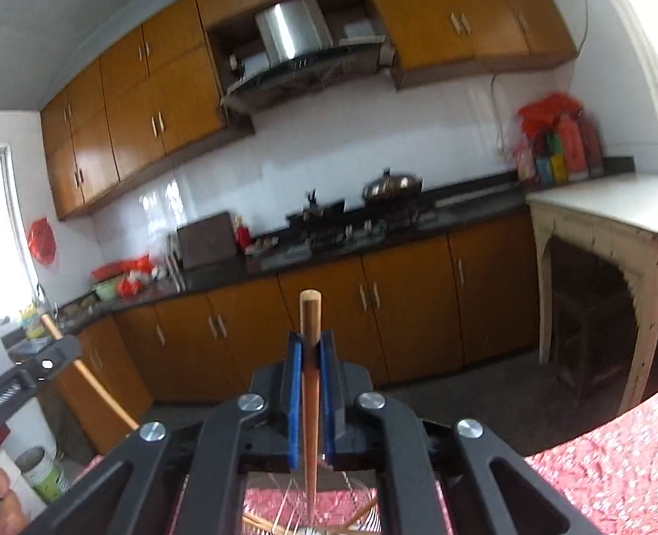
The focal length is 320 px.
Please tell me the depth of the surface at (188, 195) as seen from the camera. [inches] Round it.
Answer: 78
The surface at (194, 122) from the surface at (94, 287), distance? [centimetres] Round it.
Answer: 150
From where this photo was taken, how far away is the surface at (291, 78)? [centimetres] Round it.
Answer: 135
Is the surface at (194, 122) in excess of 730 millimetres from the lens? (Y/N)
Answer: Y
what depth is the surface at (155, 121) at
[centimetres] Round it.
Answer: 148
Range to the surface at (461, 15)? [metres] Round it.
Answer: 1.13
